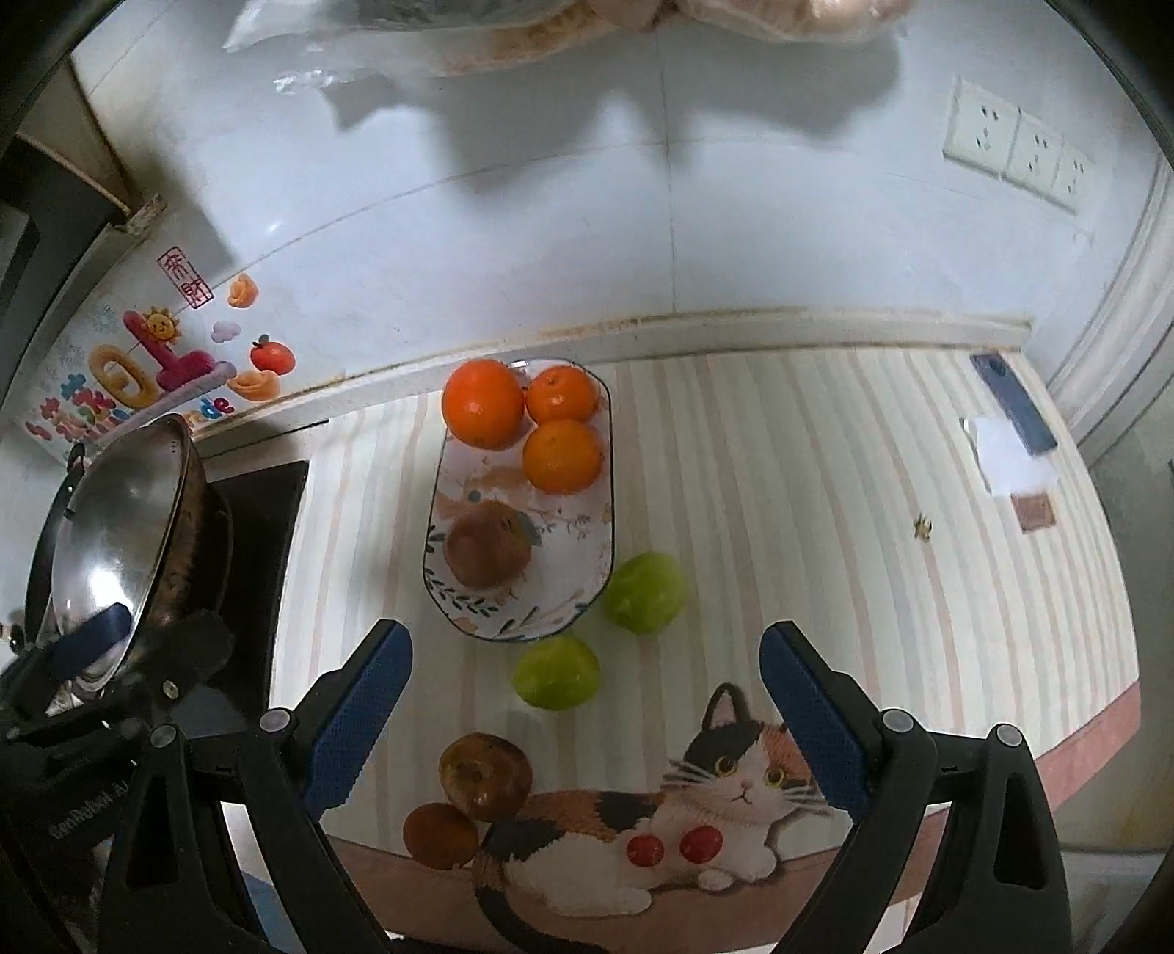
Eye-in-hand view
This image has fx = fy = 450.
Would you mind estimating how wide the brown fruit is? A rough figure will do. I'd estimate 67 millimetres.
How far off is the oval patterned plate from whoever took this picture? A rough figure will do. Depth: 333 millimetres.
depth from camera for the striped counter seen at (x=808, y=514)
A rough figure will do. The camera is 353 millimetres from the striped counter.
